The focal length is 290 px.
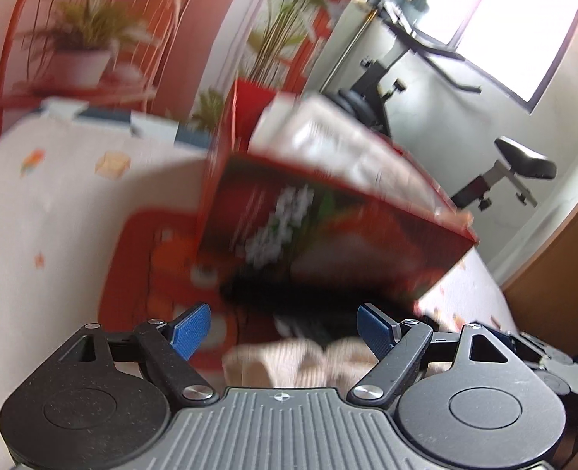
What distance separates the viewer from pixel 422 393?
56 millimetres

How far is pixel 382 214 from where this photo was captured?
24.6 centimetres

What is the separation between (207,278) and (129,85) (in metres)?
0.59

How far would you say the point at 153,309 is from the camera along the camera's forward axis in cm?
21.7

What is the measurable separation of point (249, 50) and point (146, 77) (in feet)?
0.96

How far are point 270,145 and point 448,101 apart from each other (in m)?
1.22

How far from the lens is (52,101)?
1.149 ft

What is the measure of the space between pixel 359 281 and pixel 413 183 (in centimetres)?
12.2

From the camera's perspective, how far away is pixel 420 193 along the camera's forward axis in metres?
0.26

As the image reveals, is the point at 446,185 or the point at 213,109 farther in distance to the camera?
the point at 446,185

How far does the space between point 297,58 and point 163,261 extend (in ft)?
2.66

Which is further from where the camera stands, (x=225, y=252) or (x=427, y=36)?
(x=427, y=36)

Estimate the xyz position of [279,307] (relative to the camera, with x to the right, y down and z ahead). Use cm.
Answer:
(-0.9, 6.7, 26.3)

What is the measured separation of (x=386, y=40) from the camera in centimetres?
113.0

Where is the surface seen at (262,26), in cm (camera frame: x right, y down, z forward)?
(-6.9, -57.1, 64.0)

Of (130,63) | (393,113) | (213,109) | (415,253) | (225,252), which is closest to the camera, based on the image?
(225,252)

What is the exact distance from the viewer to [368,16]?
114.2cm

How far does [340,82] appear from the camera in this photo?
1335mm

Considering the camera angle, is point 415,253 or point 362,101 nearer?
point 415,253

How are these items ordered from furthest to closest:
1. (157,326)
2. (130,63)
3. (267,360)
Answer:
(130,63), (267,360), (157,326)

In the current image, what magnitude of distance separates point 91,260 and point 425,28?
1.71 meters

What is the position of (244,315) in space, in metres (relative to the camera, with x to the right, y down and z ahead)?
(-0.040, 0.074, 0.254)

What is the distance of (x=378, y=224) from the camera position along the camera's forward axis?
0.25m
